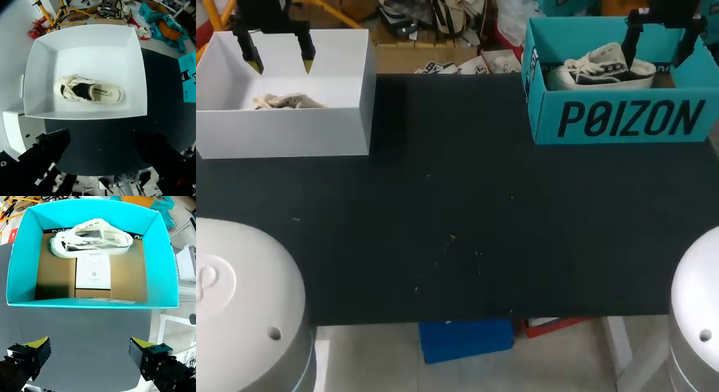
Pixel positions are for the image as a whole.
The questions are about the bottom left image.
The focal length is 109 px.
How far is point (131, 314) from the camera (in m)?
0.351
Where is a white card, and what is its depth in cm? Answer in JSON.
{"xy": [93, 271], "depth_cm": 34.8}
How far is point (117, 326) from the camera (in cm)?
35.2
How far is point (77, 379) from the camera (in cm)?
35.4
